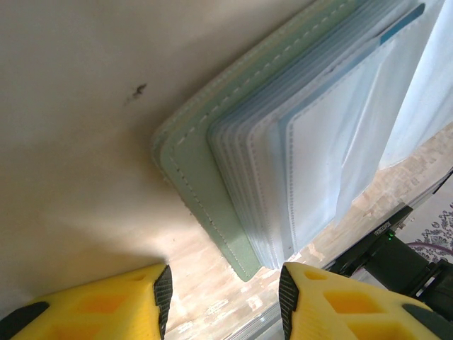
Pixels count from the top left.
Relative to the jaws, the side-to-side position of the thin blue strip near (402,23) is 4.1 cm to the right.
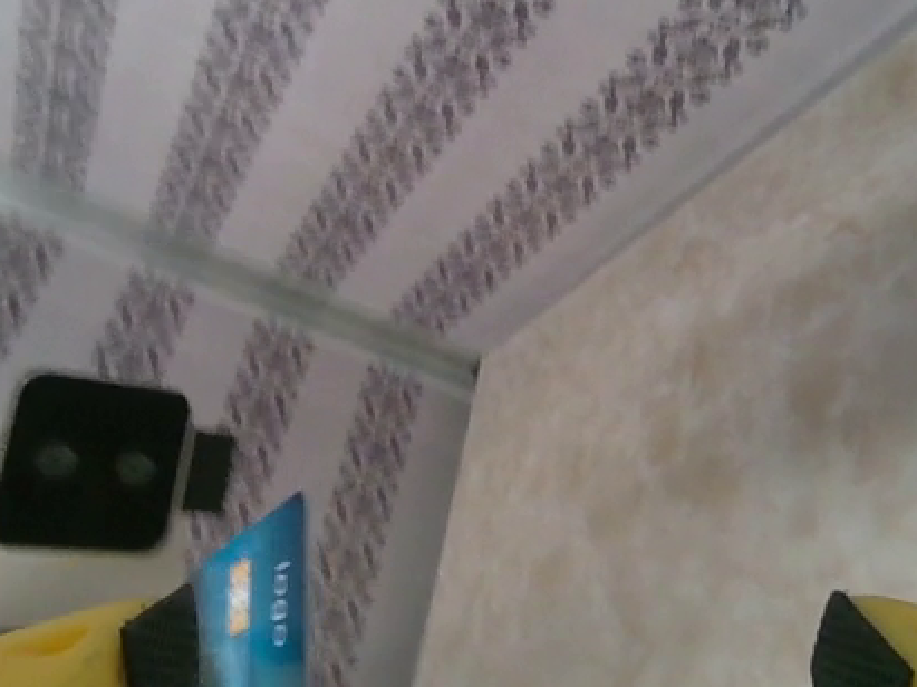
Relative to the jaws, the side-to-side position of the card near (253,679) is 3.6 cm to the left.
